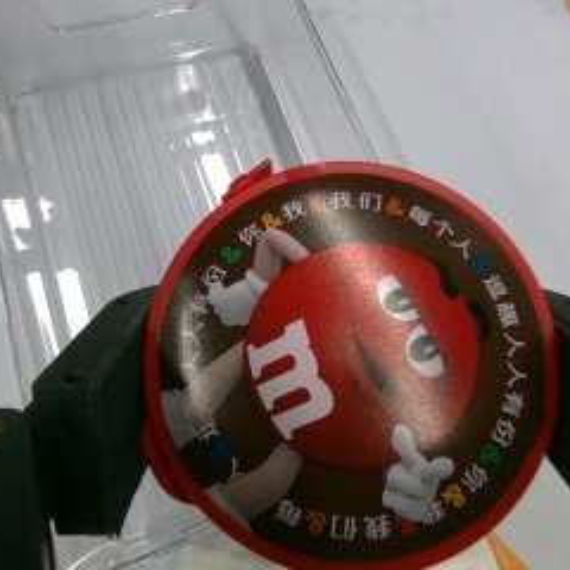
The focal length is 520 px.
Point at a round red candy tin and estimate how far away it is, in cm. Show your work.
Position in the image: (347, 362)
Opposite edges: (146, 364), (554, 364)
Span in pixels = 554 - 146 = 408 px
Actual span: about 6.4 cm
Depth = focal length * actual span / span in pixels = 520 * 6.4 / 408 = 8.2 cm
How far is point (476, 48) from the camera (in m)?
0.351
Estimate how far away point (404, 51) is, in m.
0.342
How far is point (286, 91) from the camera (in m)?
0.318
